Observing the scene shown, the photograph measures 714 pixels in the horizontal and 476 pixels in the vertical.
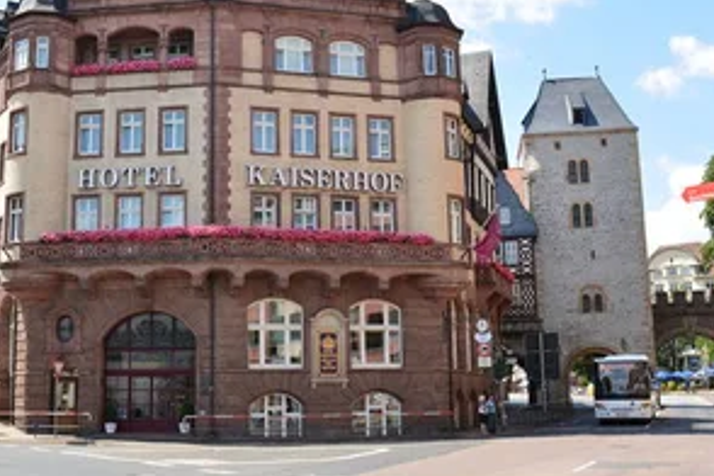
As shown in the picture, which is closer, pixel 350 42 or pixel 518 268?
pixel 350 42

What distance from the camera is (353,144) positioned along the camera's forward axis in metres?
43.5

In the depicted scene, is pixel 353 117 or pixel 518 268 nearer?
pixel 353 117

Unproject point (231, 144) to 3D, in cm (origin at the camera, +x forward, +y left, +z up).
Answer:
(4165, 494, 369)

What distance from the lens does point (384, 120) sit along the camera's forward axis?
4420 centimetres

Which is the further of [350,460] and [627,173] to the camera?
[627,173]

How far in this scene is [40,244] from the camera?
39.6m

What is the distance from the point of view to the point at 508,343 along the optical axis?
7010 cm

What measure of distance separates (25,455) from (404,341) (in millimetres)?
16454

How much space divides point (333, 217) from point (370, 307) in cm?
397

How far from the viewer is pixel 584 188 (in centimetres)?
7041

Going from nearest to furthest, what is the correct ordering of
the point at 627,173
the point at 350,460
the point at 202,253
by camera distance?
the point at 350,460 < the point at 202,253 < the point at 627,173

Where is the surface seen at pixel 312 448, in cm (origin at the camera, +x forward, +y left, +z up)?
(3361, 143, -655)

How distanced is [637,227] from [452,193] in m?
28.2

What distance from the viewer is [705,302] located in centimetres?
7090

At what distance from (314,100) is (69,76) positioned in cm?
1001

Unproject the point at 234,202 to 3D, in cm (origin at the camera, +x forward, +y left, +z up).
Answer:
(4139, 480, 138)

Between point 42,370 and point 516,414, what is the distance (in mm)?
24255

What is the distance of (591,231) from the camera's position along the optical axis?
69419 millimetres

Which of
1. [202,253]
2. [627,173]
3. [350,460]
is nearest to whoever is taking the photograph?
[350,460]

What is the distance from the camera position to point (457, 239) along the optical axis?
44.4m

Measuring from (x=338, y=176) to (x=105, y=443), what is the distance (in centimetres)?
1411

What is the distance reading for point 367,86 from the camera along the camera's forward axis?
43.9 metres
